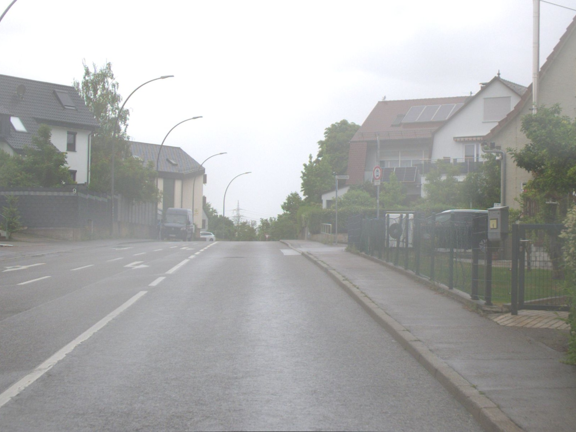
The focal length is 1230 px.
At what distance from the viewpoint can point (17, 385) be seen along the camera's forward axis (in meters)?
10.1

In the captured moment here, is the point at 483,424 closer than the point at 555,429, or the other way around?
the point at 555,429

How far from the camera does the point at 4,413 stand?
344 inches

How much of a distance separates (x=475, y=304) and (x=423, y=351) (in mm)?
4843

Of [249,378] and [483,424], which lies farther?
[249,378]

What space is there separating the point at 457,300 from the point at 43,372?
7.77 meters

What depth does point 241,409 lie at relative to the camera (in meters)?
8.89

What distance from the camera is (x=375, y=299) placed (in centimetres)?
1783

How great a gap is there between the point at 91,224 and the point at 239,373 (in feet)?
177

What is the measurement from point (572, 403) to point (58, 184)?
56.7m

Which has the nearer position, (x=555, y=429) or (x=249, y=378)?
(x=555, y=429)

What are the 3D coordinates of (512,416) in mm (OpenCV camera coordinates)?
(1467, 1300, 8077)

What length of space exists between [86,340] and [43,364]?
2336 mm

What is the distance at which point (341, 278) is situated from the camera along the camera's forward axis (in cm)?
2418

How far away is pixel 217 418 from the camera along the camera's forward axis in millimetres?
8478

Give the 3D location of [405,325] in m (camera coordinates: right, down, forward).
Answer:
(1.33, 1.23, 13.99)

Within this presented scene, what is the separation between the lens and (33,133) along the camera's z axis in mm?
79672

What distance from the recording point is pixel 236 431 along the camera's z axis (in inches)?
316

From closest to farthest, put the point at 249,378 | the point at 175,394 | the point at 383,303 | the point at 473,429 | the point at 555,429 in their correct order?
the point at 555,429 < the point at 473,429 < the point at 175,394 < the point at 249,378 < the point at 383,303

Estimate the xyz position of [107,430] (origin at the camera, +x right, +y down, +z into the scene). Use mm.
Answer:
(-1190, 1402, 8131)

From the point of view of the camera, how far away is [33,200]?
63542 millimetres

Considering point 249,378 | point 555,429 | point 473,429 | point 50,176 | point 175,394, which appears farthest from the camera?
point 50,176

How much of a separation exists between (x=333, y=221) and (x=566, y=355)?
190ft
